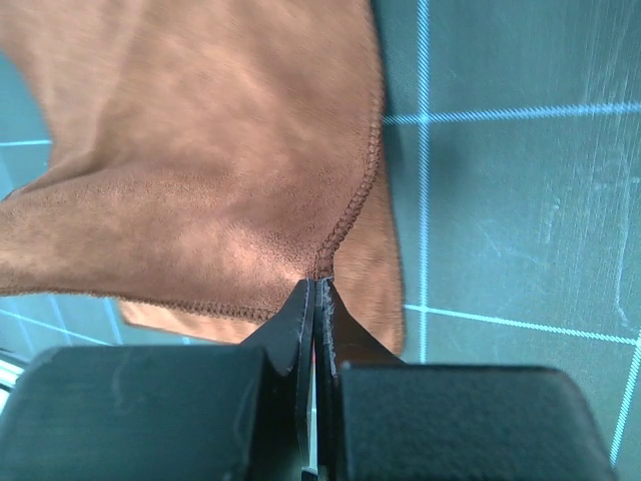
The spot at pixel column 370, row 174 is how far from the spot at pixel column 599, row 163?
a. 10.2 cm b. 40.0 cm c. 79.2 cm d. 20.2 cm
a
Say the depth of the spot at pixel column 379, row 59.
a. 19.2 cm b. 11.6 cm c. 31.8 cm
a
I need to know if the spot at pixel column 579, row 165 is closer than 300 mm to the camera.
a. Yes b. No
a
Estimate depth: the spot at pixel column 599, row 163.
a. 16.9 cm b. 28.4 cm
a
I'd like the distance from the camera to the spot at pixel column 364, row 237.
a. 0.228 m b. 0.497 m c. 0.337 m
a
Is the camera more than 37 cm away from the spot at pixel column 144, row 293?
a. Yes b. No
b
